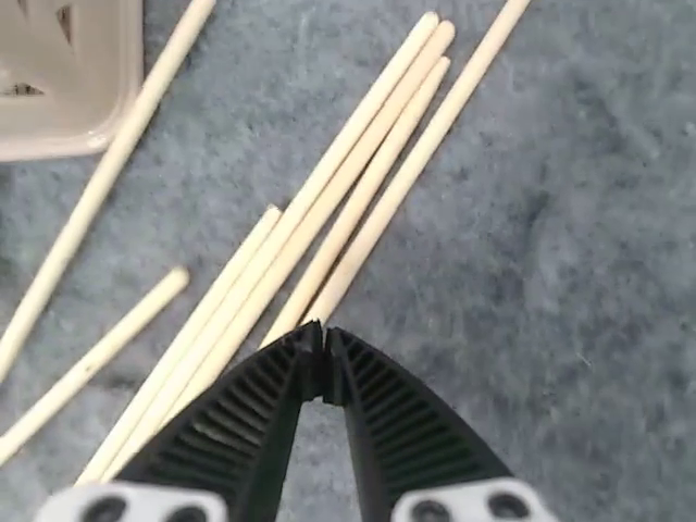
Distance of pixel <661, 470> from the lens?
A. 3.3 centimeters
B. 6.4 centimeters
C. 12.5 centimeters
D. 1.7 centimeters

C

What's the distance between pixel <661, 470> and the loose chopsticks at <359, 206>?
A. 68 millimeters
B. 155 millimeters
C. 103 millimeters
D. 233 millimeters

C

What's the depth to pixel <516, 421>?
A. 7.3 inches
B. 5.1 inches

B

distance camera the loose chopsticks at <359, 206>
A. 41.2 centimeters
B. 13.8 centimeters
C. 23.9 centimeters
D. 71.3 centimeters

B

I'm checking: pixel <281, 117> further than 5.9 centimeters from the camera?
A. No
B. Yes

B

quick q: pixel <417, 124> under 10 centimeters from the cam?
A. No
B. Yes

A

